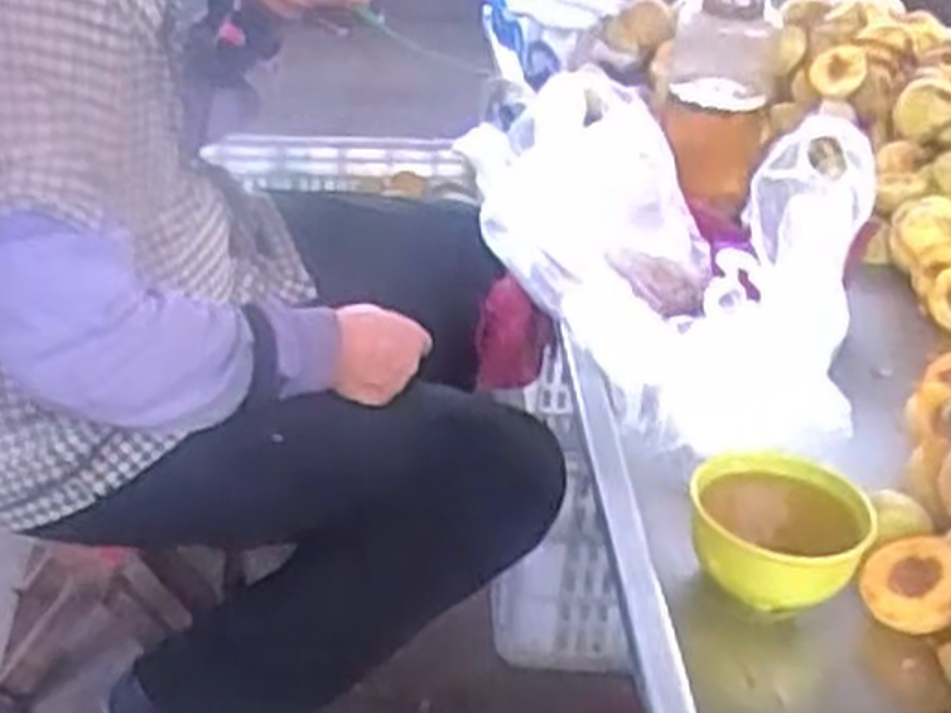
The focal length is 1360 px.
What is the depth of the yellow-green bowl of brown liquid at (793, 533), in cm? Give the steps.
Edges: (690, 529), (877, 529)
Physical size ≈ 11.7 cm
Apparent size = 877 − 690 = 187 px
Distance from the camera = focal length × physical size / apparent size = 1360 × 11.7 / 187 = 85.1 cm
